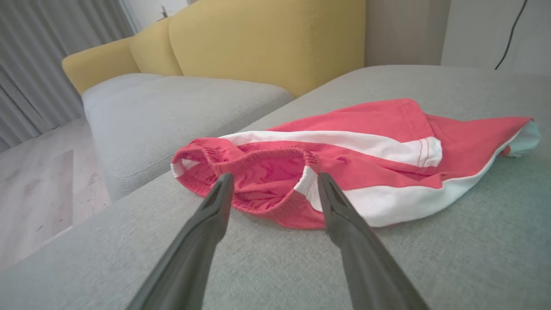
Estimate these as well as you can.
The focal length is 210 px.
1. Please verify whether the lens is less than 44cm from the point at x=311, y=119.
yep
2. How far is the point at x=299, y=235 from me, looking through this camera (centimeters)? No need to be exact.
That's 17cm.
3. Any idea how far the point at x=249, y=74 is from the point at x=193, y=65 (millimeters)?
Straight line: 555mm.
